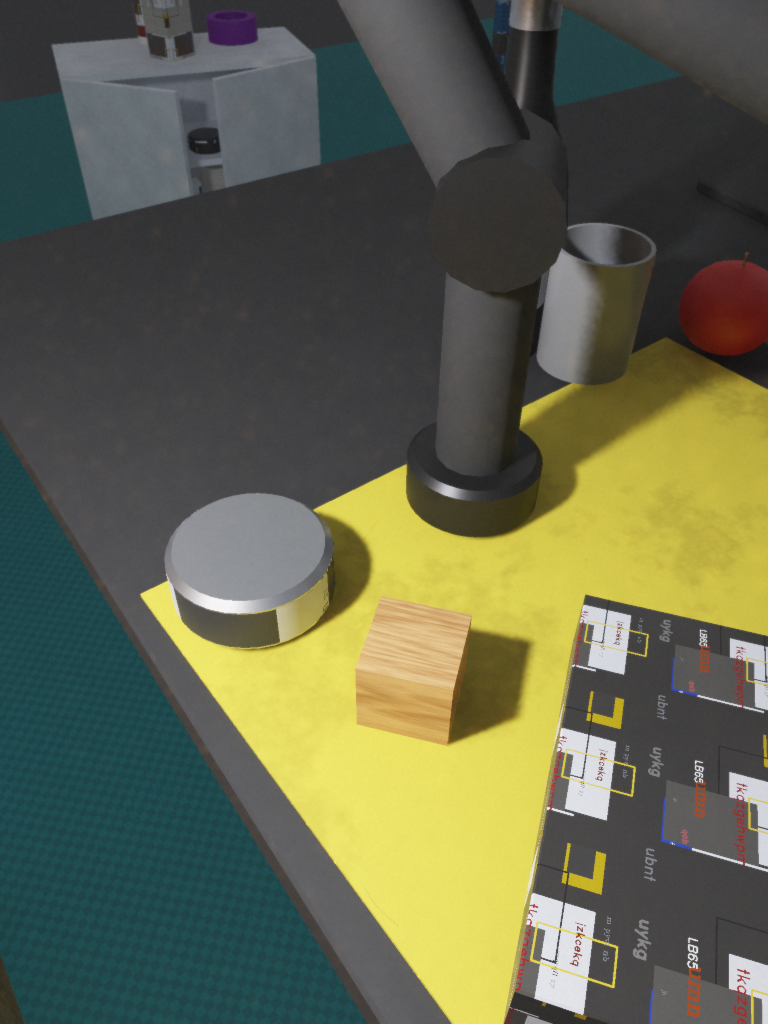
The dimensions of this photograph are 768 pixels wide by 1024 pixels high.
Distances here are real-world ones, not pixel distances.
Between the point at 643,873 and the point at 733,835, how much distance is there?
0.039 m

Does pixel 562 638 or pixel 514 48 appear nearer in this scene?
pixel 562 638

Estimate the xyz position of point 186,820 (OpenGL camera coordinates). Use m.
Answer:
(-0.321, -0.501, -1.335)

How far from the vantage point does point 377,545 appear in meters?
0.464

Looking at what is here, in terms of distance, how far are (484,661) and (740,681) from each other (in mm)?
116

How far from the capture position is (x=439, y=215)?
35.0 centimetres

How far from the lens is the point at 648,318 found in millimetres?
659

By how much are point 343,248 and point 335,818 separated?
21.53 inches

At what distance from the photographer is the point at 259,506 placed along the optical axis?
435 mm

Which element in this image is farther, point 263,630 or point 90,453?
point 90,453

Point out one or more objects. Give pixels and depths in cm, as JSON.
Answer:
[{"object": "block", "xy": [412, 670], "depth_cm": 34.9}]

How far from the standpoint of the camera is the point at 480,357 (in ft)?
1.326

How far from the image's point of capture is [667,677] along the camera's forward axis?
1.150ft

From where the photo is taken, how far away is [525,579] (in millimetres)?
445

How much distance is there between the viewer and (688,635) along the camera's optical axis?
36.8 cm

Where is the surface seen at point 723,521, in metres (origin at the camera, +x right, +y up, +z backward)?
(0.198, -0.006, -0.480)

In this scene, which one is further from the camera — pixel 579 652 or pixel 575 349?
pixel 575 349

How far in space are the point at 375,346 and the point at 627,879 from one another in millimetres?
432
